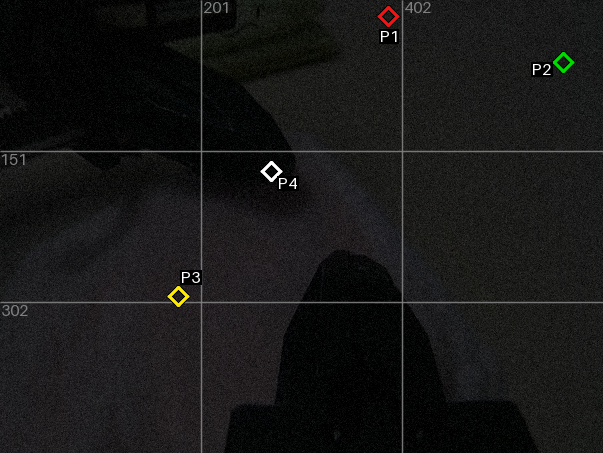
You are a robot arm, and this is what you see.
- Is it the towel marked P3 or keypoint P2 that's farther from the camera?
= keypoint P2
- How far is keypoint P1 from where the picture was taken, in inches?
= 18.8
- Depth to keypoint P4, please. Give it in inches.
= 5.5
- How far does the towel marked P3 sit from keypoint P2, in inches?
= 15.1
